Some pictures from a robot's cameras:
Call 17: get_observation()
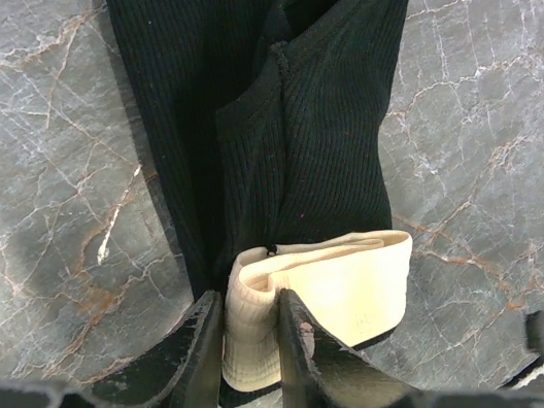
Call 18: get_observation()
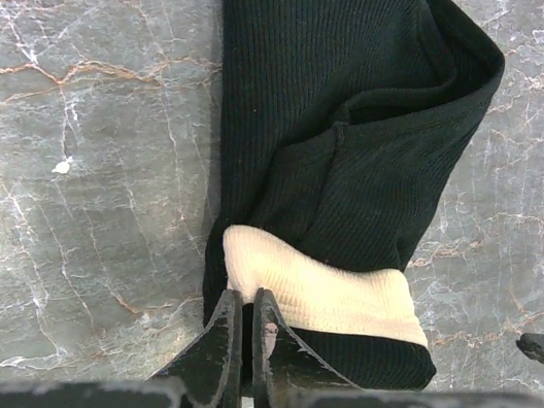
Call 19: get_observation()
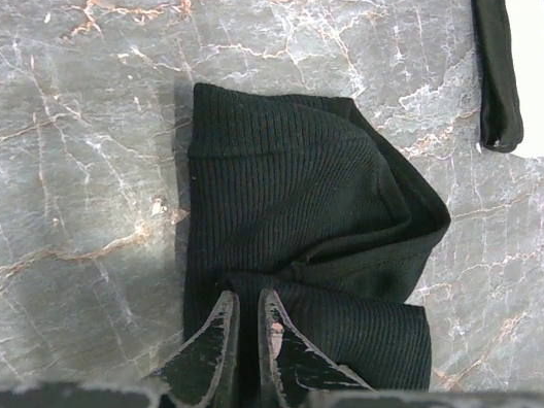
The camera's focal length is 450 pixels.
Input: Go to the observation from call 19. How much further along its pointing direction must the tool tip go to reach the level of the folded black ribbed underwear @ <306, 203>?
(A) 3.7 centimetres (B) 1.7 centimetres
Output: A
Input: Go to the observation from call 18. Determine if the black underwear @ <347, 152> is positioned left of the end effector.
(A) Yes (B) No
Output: B
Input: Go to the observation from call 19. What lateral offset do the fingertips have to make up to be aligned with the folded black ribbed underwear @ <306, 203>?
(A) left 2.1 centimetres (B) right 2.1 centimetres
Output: B
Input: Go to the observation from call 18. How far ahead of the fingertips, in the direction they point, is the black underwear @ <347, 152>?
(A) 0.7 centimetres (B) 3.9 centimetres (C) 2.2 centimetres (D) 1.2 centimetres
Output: B
